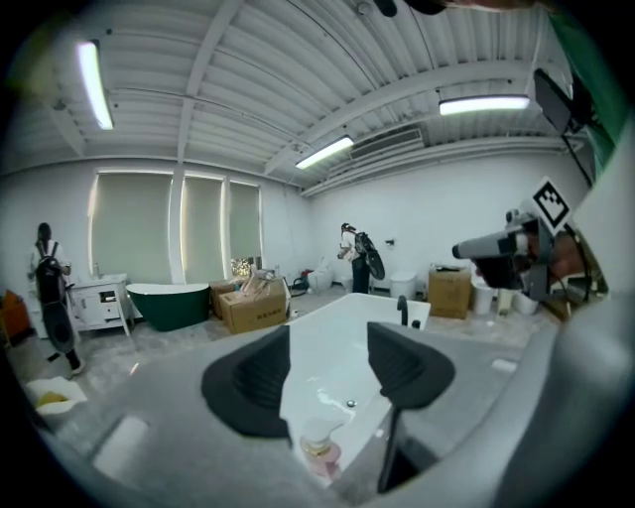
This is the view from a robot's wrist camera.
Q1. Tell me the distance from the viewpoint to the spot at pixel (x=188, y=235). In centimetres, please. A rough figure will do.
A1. 223 centimetres

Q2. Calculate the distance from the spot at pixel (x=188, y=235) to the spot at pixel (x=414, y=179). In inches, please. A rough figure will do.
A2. 179 inches

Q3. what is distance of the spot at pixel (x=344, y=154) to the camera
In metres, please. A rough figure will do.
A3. 2.85 metres

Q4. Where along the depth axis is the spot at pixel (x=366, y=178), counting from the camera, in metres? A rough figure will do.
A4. 3.22 metres

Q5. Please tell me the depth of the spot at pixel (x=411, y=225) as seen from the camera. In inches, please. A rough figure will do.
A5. 108 inches

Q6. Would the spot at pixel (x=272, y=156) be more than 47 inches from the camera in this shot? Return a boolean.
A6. true

